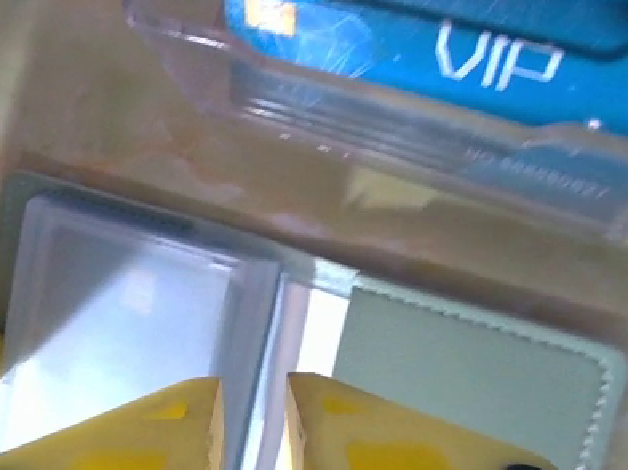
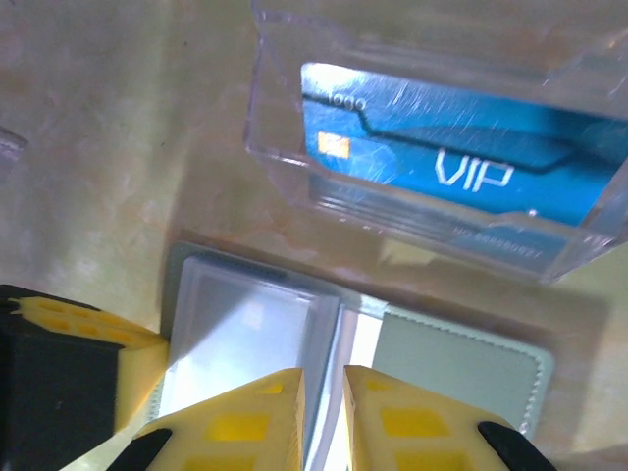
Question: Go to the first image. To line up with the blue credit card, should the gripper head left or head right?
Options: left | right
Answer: right

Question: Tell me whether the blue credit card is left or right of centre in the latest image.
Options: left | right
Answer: right

